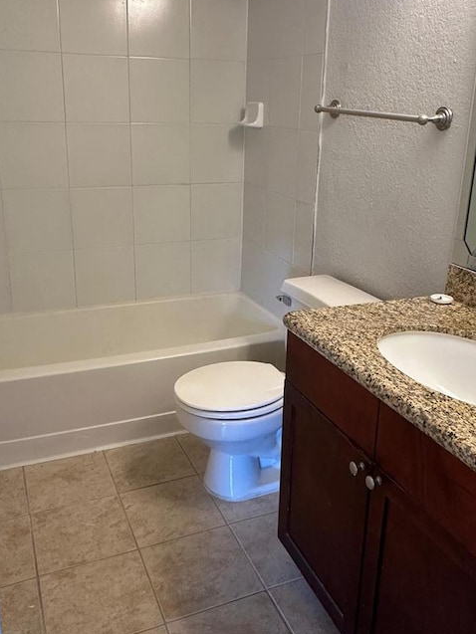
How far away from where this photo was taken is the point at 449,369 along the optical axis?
1.45m

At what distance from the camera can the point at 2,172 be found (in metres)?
2.68

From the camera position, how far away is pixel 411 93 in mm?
1806

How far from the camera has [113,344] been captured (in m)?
3.10

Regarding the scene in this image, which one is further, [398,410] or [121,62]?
[121,62]

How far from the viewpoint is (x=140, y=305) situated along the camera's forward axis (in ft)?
10.2

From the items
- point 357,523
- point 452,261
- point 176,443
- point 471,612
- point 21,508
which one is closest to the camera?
point 471,612

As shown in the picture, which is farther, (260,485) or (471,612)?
(260,485)

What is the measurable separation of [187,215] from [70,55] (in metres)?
0.93

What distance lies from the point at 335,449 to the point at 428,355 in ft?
1.08

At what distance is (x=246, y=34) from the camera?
9.39 feet

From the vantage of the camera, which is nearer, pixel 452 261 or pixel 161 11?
pixel 452 261

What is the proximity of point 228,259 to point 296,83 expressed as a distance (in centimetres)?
108

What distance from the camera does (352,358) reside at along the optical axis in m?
1.31

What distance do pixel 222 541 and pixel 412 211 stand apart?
126 centimetres

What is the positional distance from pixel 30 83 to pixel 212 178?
966 mm

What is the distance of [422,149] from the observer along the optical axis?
179cm

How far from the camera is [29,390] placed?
7.75 ft

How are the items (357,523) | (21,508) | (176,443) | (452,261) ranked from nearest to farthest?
(357,523) → (452,261) → (21,508) → (176,443)

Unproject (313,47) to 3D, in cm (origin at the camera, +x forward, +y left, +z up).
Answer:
(229, -30, 108)

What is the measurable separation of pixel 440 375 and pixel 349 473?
331 mm

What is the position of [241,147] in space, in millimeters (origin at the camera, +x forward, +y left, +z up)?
(3041, -19, 888)

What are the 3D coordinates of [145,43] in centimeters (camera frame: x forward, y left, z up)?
(272, 44, 129)
